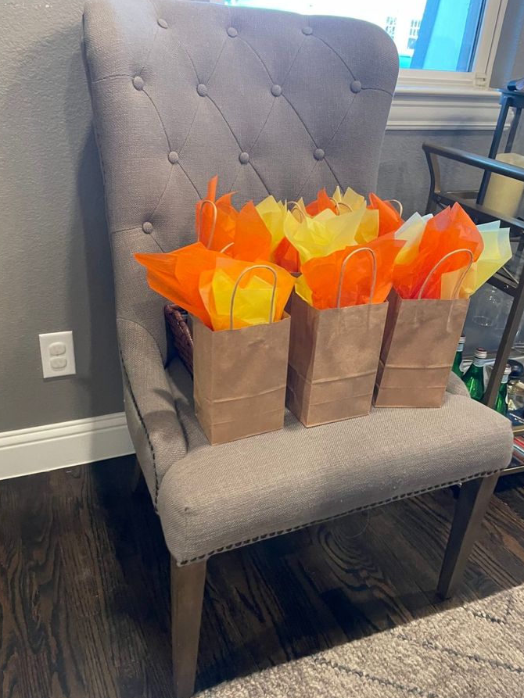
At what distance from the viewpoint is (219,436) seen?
2.90ft

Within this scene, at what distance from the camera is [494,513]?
1.45 m

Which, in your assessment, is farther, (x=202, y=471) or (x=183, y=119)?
(x=183, y=119)

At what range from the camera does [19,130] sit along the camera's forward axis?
3.79 feet

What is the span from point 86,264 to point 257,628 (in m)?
0.87

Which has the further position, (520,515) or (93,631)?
(520,515)

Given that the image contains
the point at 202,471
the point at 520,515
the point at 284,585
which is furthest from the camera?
the point at 520,515

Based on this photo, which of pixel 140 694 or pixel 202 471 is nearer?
pixel 202 471

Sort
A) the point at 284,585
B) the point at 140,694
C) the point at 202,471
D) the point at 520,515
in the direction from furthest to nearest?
the point at 520,515 → the point at 284,585 → the point at 140,694 → the point at 202,471

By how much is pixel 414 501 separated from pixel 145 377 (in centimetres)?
84

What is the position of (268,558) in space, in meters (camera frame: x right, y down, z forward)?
(0.01, 0.47, 1.26)

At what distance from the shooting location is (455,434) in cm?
97

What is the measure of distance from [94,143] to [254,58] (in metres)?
0.39

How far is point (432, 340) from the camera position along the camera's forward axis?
0.96 m

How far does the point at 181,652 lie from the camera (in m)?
0.92

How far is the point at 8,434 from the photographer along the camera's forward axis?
1.41 metres

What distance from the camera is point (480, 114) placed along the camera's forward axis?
1574mm

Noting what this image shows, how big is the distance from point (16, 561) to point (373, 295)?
943mm

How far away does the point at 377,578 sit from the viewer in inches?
48.6

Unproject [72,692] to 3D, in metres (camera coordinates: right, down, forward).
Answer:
(-0.33, 0.59, 0.97)

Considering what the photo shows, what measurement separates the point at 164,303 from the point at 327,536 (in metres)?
0.67

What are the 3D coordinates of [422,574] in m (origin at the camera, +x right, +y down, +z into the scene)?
(0.35, 0.50, 1.25)

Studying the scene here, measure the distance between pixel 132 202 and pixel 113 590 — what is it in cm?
77
